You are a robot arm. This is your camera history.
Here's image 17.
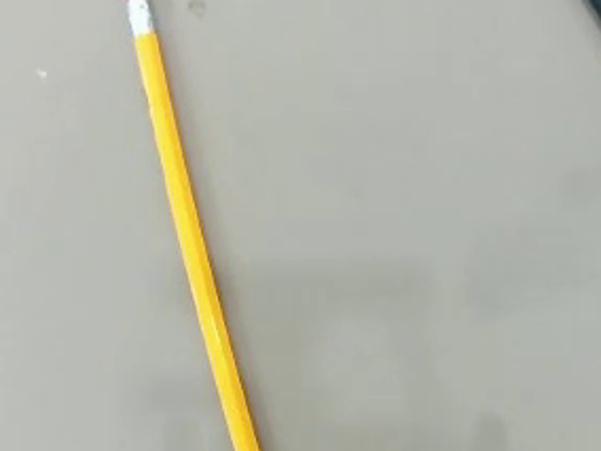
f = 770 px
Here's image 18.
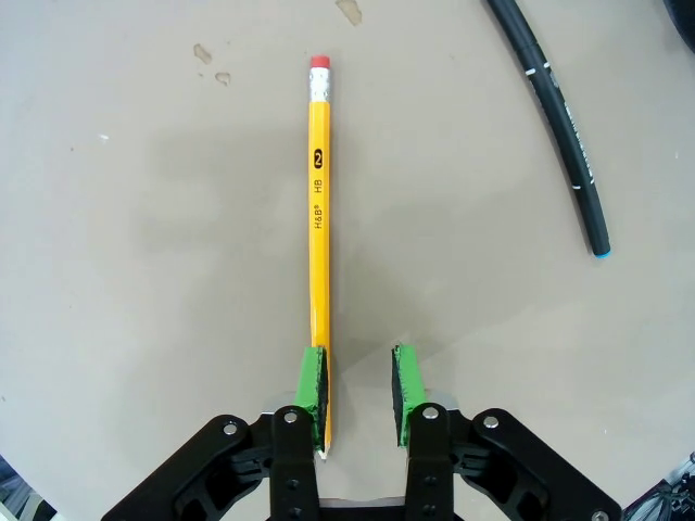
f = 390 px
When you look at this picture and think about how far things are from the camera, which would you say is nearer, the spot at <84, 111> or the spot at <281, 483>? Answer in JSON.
{"value": "spot at <281, 483>"}
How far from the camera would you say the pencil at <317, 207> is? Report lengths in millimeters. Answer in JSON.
{"value_mm": 143}
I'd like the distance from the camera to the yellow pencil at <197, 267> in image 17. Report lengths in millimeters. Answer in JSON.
{"value_mm": 229}
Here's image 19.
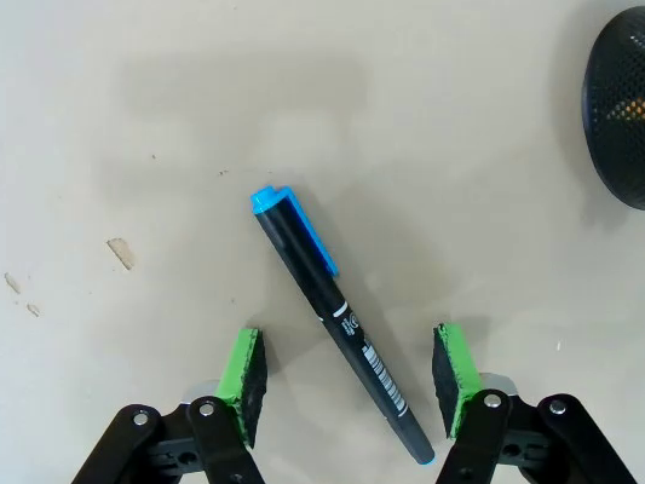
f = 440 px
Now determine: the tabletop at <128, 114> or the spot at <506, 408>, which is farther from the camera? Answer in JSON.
{"value": "tabletop at <128, 114>"}
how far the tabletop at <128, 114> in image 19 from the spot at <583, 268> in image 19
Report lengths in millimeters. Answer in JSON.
{"value_mm": 172}
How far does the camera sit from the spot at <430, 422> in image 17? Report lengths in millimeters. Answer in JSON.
{"value_mm": 220}
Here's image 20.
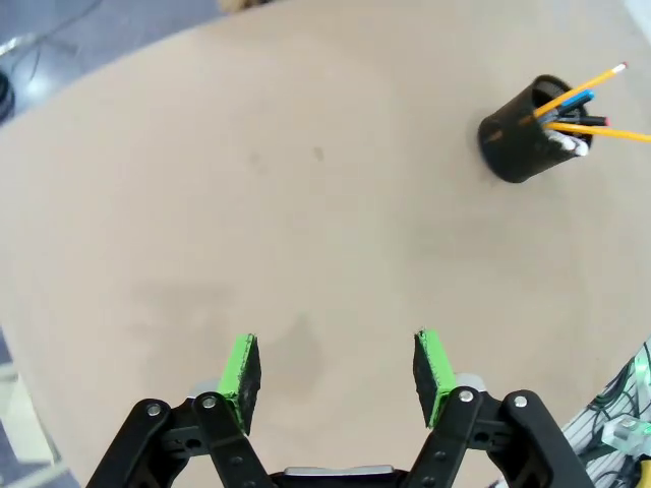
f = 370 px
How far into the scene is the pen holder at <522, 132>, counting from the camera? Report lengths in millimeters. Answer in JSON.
{"value_mm": 287}
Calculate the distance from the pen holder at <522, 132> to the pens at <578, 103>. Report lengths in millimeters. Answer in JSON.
{"value_mm": 70}
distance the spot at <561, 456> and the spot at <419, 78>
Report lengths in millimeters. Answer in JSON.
{"value_mm": 373}
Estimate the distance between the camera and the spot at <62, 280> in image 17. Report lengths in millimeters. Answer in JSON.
{"value_mm": 242}
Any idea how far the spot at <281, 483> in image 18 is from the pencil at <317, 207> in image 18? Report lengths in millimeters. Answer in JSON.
{"value_mm": 96}
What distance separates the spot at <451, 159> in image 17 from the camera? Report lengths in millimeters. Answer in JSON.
{"value_mm": 222}
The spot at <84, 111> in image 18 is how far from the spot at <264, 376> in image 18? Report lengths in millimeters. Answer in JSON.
{"value_mm": 142}
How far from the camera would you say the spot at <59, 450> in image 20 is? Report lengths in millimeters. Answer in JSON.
{"value_mm": 263}
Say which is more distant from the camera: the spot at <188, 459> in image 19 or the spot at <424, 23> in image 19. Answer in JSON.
{"value": "spot at <424, 23> in image 19"}
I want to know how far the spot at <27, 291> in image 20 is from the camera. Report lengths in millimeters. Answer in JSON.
{"value_mm": 274}
